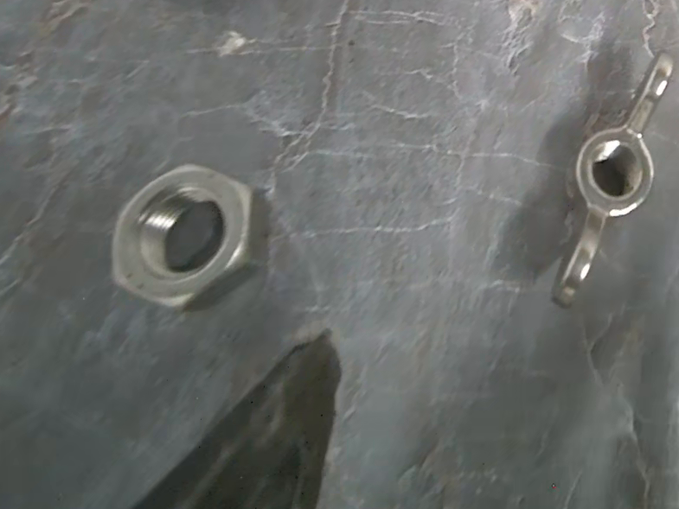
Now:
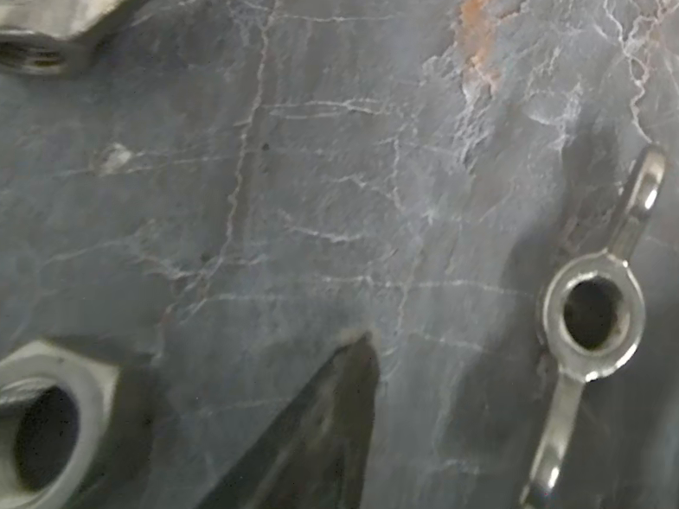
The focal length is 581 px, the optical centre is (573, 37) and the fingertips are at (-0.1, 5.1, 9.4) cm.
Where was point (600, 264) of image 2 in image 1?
[620, 136]
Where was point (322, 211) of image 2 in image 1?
[397, 94]
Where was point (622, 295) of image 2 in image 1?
[636, 159]
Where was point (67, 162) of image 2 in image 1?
[194, 42]
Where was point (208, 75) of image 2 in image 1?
out of view
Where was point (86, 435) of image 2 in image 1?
[231, 230]
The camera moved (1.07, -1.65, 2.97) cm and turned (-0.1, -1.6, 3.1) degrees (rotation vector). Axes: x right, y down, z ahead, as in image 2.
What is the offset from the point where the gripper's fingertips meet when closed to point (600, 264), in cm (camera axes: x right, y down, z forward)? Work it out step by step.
Same point in image 1: (620, 136)
Lens distortion: small
Corrected for the turn = (620, 136) rotated by (0.1, 1.6, -3.1) degrees = (642, 132)
Disparity in y = 132 - 264 = -132 px
Pixels from centre = 132 - 37 = 95 px
Depth = (focal length * move down - pixels from centre * move ahead) / disparity = (581 * (-1.65) - 95 * 2.97) / (-132) = (-958.65 - 282.15) / (-132) = -1240.8 / (-132) = 9.4 cm
Right of the camera ≈ 0.4 cm
Down from the camera ≈ 3.4 cm
From the fingertips = (right, down, depth) - fingertips = (0.4, 3.4, 9.4) - (-0.1, 5.1, 9.4) = (0.5, -1.7, 0.0) cm
Between the fingers? maybe
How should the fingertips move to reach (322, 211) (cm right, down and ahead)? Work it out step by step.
Same point in image 1: (397, 94)
Lens distortion: small
Corrected for the turn = (397, 94) rotated by (0.1, 1.6, -3.1) degrees = (418, 101)
Disparity in y = 101 - 211 = -110 px
Pixels from centre = 101 - 37 = 64 px
Depth = (focal length * move down - pixels from centre * move ahead) / disparity = (581 * (-1.65) - 64 * 2.97) / (-110) = (-958.65 - 190.08) / (-110) = -1148.73 / (-110) = 10.4 cm
Right of the camera ≈ -4.6 cm
Down from the camera ≈ 3.0 cm
From the fingertips = (right, down, depth) - fingertips = (-4.6, 3.0, 10.4) - (-0.1, 5.1, 9.4) = (-4.5, -2.1, 1.0) cm
Between the fingers? no
